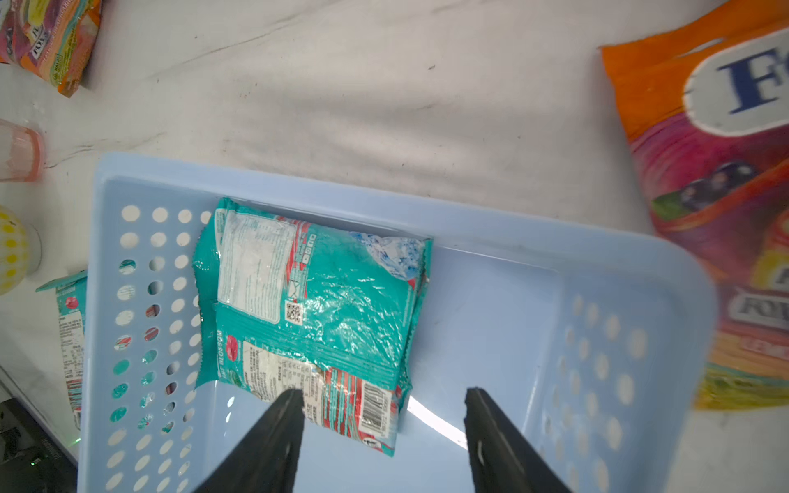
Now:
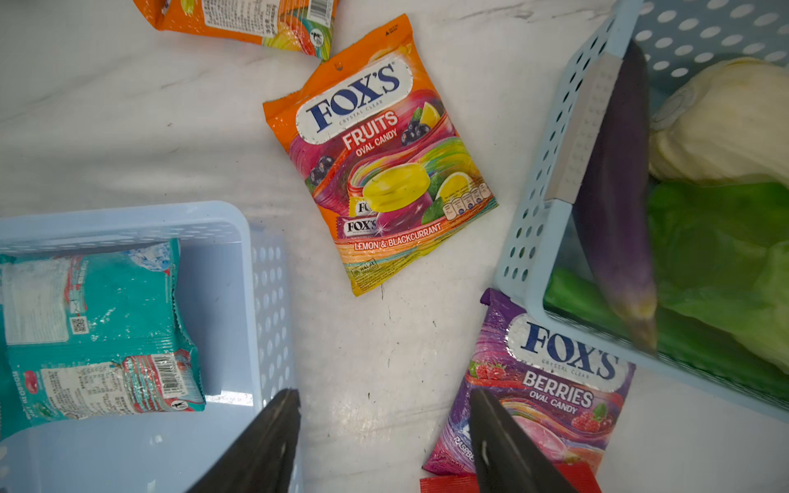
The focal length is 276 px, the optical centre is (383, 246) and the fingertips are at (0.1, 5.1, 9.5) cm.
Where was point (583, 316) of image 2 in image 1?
out of view
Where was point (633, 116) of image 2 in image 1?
out of view
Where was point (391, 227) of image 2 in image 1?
out of view
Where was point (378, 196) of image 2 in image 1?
out of view
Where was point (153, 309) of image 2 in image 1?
[382, 327]
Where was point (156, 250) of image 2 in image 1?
[399, 246]
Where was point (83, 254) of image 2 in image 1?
[309, 223]
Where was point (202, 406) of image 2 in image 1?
[392, 451]
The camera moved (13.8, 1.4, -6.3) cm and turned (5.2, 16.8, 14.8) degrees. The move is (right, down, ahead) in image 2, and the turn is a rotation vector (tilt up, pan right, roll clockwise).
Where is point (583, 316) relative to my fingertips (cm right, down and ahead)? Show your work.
Same point in image 1: out of view, so can't triangulate
Estimated depth ≈ 20.1 cm
Right of the camera ≈ 14.7 cm
Down from the camera ≈ 4.8 cm
From the fingertips = (right, down, depth) - fingertips = (14.7, 4.8, 20.1) - (0.1, 5.1, 9.5) = (14.6, -0.3, 10.6) cm
Would the fingertips close on that exact spot? no
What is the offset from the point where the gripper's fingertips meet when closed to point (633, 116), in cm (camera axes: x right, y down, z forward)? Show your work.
Same point in image 1: out of view, so can't triangulate
Estimated depth ≈ 18.1 cm
Right of the camera ≈ 16.5 cm
Down from the camera ≈ -8.0 cm
From the fingertips = (right, down, depth) - fingertips = (16.5, -8.0, 18.1) - (0.1, 5.1, 9.5) = (16.4, -13.1, 8.6) cm
Would the fingertips close on that exact spot? no
